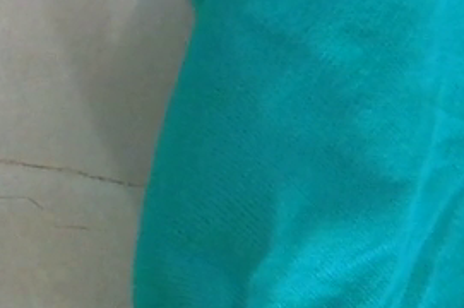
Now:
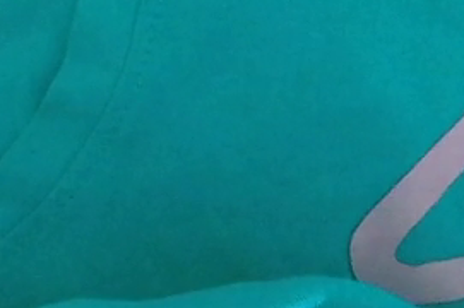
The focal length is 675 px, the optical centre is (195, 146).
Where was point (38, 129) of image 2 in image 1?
out of view
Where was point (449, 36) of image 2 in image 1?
out of view
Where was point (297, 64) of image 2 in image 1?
out of view
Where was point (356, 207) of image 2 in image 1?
out of view
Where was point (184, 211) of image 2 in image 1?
out of view
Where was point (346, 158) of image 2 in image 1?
out of view
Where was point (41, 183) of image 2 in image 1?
out of view
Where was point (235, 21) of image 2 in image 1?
out of view
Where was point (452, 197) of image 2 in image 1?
out of view
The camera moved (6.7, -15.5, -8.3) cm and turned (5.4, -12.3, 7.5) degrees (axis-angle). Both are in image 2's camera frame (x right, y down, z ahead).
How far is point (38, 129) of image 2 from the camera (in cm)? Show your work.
Match in image 1: out of view, so can't triangulate
Estimated depth: about 17.1 cm
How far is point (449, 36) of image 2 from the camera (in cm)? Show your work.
Match in image 1: out of view, so can't triangulate
Estimated depth: about 17.8 cm
